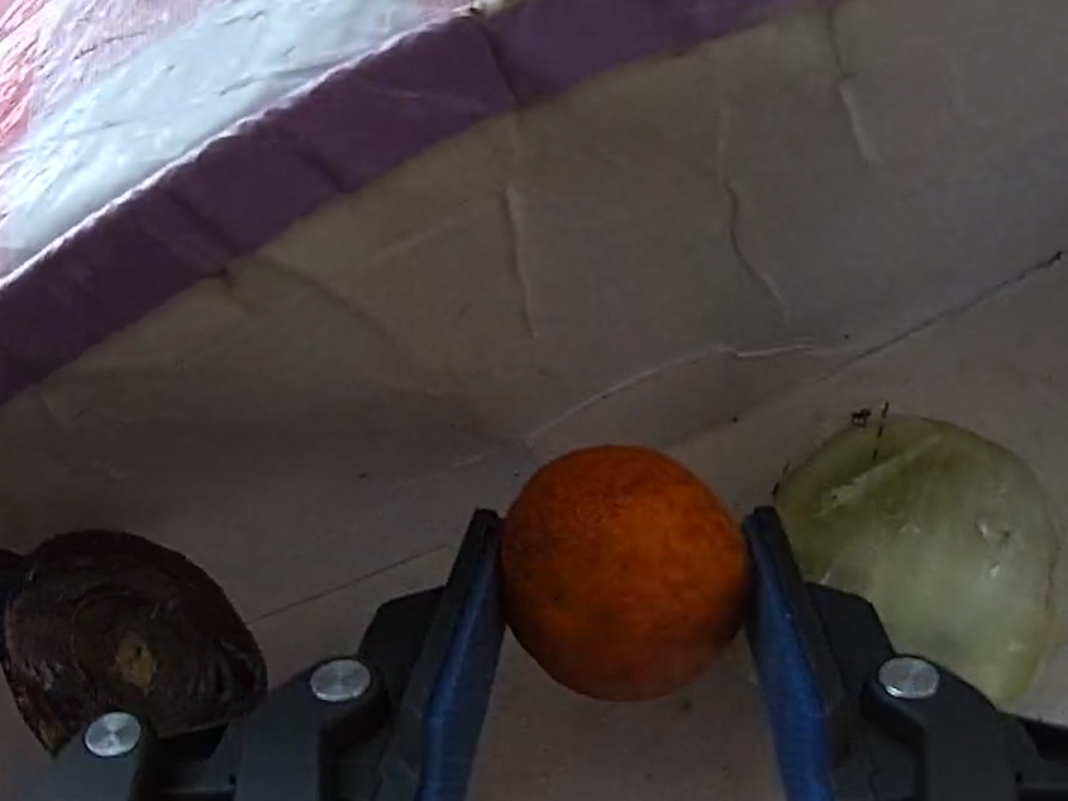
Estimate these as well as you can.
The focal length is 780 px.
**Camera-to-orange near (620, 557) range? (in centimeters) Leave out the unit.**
9.9

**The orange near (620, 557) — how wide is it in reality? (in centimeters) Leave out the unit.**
3.5

